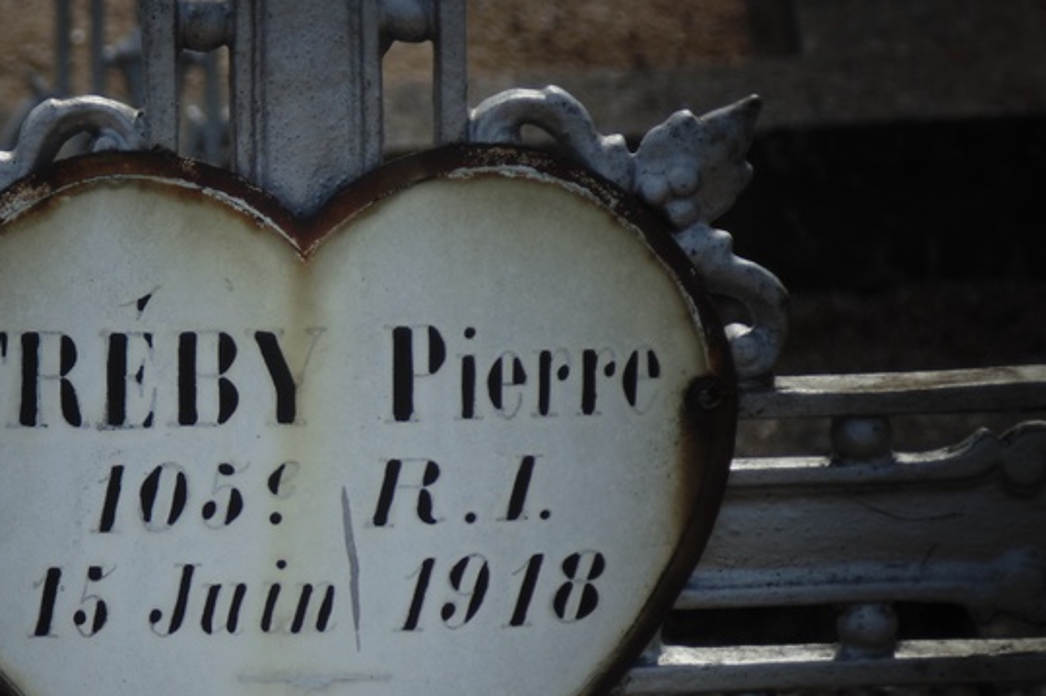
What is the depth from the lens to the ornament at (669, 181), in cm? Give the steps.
Edge pixels: (483, 101), (777, 364)
True size across the view ≈ 11.7 cm
Apparent size = √((777 − 483)² + (364 − 101)²) = 394 px
Focal length ≈ 8530 px
Depth = focal length × true size ÷ apparent size = 8530 × 11.7 ÷ 394 = 253.3 cm
